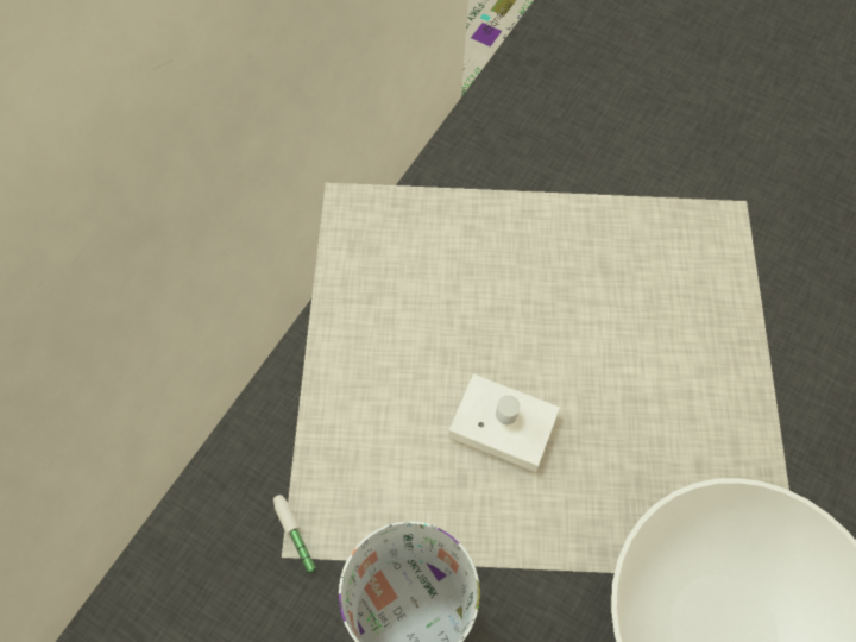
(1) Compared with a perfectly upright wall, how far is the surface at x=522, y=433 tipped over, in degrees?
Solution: 90
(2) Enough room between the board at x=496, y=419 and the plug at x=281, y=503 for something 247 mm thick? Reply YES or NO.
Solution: NO
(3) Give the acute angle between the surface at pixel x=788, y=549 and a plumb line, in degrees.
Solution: 40
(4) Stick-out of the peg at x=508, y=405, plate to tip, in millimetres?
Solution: 16
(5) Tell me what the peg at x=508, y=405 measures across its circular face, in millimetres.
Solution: 16
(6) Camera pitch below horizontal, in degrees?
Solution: 63
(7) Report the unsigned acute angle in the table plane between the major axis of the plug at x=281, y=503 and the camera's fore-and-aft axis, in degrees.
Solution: 30
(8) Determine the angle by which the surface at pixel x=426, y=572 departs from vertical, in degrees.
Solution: 90
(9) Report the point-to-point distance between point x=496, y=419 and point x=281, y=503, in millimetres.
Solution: 156
